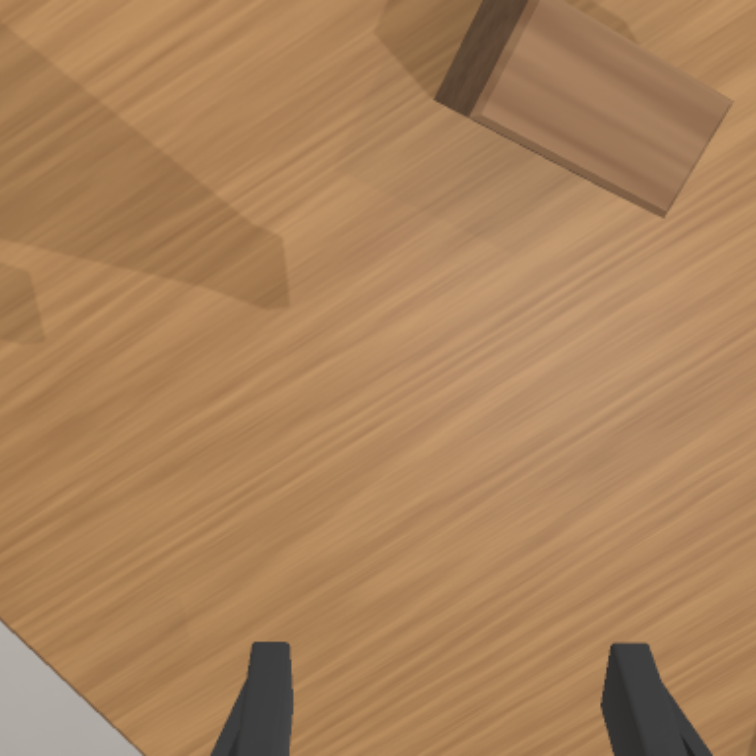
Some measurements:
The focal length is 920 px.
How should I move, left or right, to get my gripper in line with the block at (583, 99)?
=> right
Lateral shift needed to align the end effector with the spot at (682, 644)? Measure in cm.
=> 7.3cm to the right
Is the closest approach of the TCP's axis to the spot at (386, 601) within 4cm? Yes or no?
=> no
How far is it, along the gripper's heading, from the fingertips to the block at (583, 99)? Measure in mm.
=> about 67mm
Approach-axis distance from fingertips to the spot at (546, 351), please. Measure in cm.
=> about 8.9cm
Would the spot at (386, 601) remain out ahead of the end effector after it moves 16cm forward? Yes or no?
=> no
